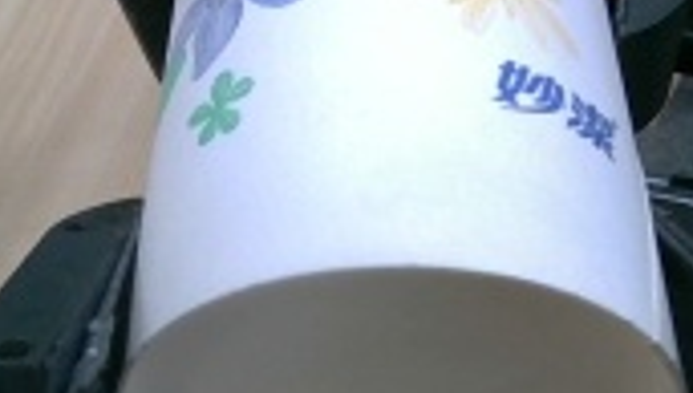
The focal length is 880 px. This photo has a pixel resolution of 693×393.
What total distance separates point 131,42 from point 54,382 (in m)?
0.280

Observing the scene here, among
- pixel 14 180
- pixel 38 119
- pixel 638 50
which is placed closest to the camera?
pixel 638 50

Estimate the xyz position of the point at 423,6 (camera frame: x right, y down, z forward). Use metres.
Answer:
(0.006, -0.016, 0.075)

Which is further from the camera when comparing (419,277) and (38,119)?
(38,119)

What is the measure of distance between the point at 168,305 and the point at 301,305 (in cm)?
1.1

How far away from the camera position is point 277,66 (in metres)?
0.075

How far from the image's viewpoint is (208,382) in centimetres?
7.2

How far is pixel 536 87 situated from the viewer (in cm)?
7.3

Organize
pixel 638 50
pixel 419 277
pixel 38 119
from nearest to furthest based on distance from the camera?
pixel 419 277, pixel 638 50, pixel 38 119

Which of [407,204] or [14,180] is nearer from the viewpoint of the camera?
[407,204]

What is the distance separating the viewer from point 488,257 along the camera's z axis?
6.2 cm

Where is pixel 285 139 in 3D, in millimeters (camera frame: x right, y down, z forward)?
(-5, -4, 70)

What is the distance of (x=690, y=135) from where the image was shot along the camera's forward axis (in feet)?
4.922

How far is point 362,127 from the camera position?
6.8cm

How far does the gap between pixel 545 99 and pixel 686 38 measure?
0.328 meters

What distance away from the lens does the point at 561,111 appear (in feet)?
0.238

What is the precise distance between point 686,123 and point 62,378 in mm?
1586

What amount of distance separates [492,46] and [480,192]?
1.5cm

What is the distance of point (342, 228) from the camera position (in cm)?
6.3

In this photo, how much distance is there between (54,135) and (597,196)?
0.241 meters

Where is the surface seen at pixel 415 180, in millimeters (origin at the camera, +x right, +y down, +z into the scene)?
(5, -1, 64)

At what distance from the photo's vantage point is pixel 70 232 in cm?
8.5

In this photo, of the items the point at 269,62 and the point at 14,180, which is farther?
the point at 14,180
